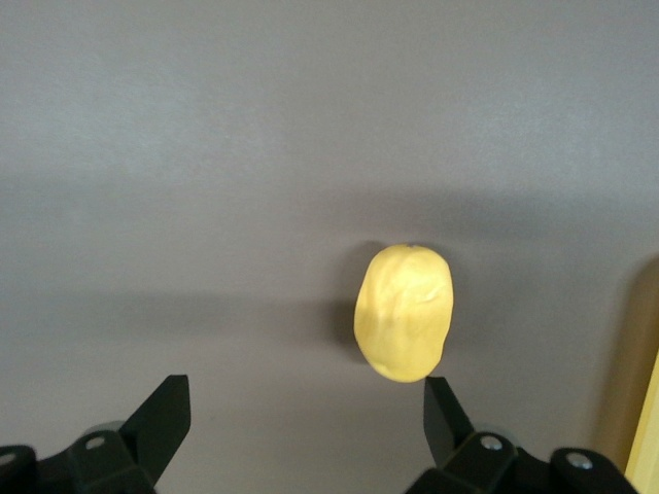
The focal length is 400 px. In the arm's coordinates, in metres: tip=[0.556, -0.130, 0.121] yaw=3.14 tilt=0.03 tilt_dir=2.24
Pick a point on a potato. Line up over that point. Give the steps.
Potato: at (404, 309)
Where the gripper would land: (315, 325)
Error right in the image ≈ 0.050 m
Error up in the image ≈ 0.023 m
Image right, in the arm's axes = (cos(yaw), sin(yaw)) = (cos(3.14), sin(3.14)) = (-1.000, 0.002)
Image up, in the arm's axes = (-sin(yaw), cos(yaw)) = (-0.002, -1.000)
Move = error right × image right + error up × image up = 0.050 × (-1.000, 0.002) + 0.023 × (-0.002, -1.000) = (-0.050, -0.023) m
Goal = tip + move = (0.556, -0.130) + (-0.050, -0.023) = (0.506, -0.153) m
Distance to move = √((-0.050)² + (-0.023)²) = 0.055 m
Lined up before the move (within 0.02 m)? 0.055 ≥ 0.02, so no
